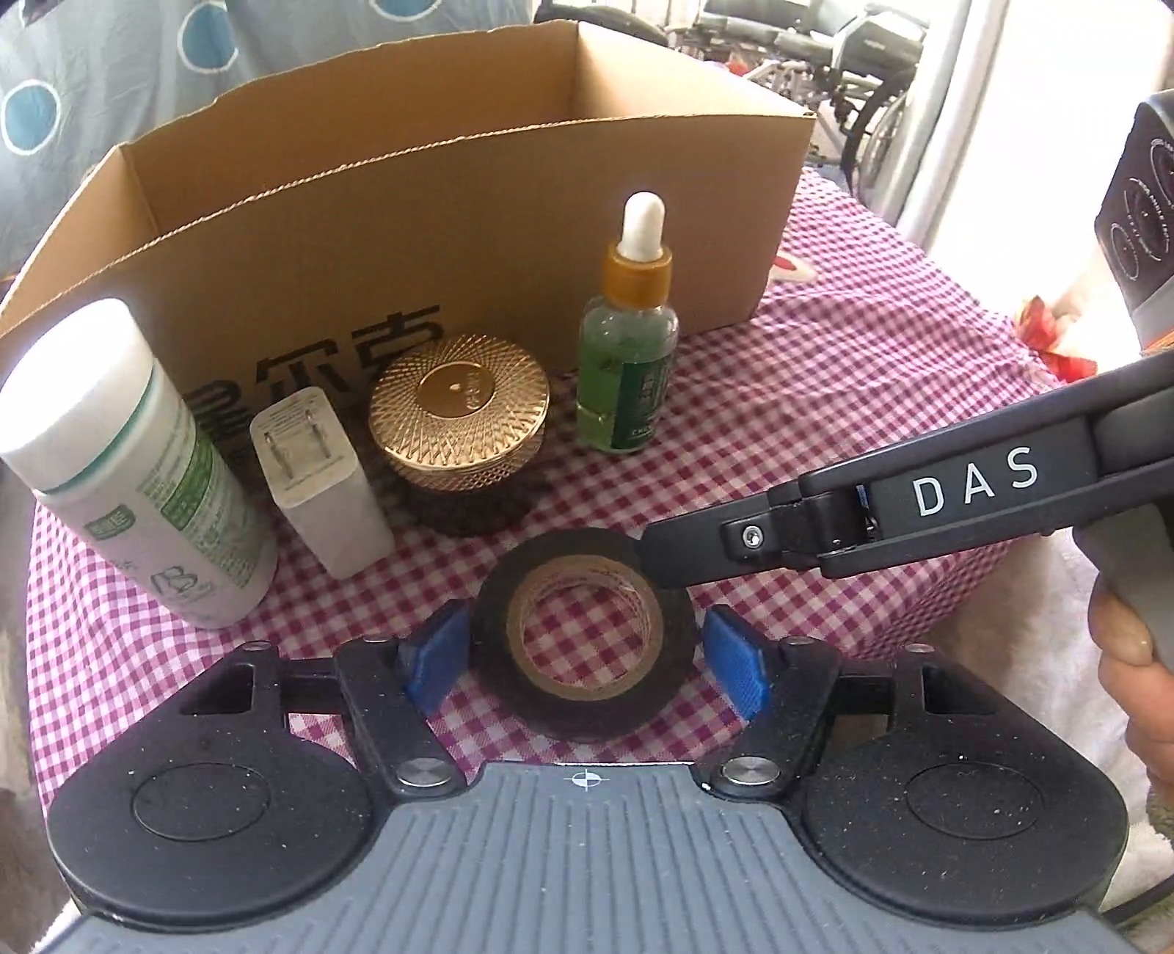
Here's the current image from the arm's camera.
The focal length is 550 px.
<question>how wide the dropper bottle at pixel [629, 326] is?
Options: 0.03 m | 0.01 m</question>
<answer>0.03 m</answer>
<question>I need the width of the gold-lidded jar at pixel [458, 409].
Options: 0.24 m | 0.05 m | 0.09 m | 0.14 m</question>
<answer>0.05 m</answer>
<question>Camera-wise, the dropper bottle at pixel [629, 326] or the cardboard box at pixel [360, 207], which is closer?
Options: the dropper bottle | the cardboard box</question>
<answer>the cardboard box</answer>
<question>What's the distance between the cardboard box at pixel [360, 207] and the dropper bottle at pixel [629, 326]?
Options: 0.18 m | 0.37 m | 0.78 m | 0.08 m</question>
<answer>0.08 m</answer>
